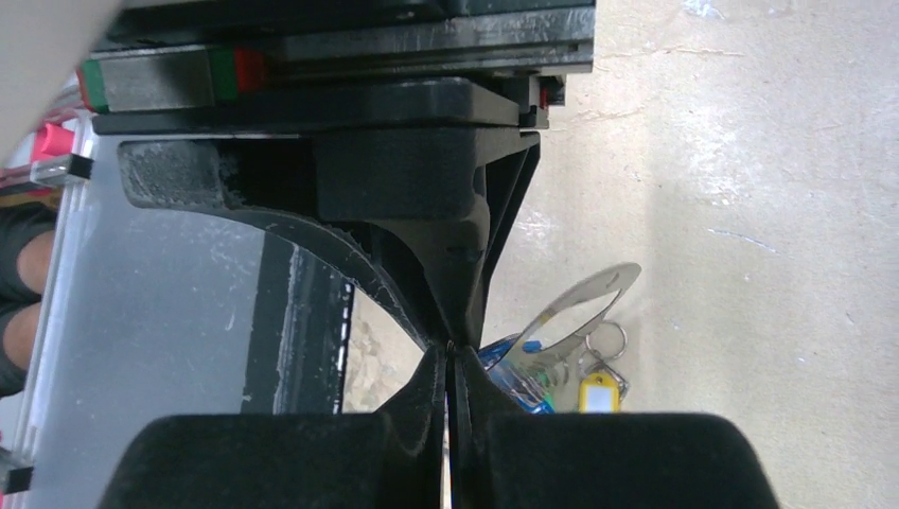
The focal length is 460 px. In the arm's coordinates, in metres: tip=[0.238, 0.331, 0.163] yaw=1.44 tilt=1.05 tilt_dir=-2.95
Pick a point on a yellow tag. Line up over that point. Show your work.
Yellow tag: at (599, 396)
Spot straight below the gripper: (570, 337)
Gap right in the image ≈ 0.013 m
Gap up in the image ≈ -0.033 m
Image right, in the arm's axes = (cos(yaw), sin(yaw)) = (cos(1.44), sin(1.44)) = (0.130, 0.991)
Image up, in the arm's axes = (-sin(yaw), cos(yaw)) = (-0.991, 0.130)
Move = gap right · image right + gap up · image up = 0.013 · (0.130, 0.991) + (-0.033) · (-0.991, 0.130) = (0.034, 0.009) m
Goal = tip + move = (0.238, 0.331) + (0.034, 0.009) = (0.272, 0.340) m
Length of the move = √(0.034² + 0.009²) = 0.035 m
Lined up before moving (within 0.02 m)? 0.035 ≥ 0.02, so no
